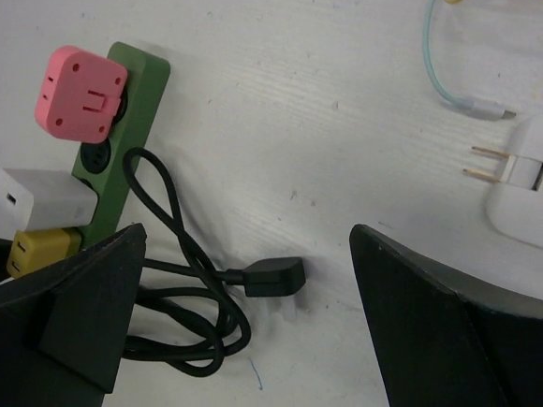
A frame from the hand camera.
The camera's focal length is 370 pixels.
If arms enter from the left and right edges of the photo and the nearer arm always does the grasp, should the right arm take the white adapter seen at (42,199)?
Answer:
no
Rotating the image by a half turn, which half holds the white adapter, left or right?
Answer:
right
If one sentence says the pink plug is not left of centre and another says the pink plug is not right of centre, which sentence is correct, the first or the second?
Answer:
the second
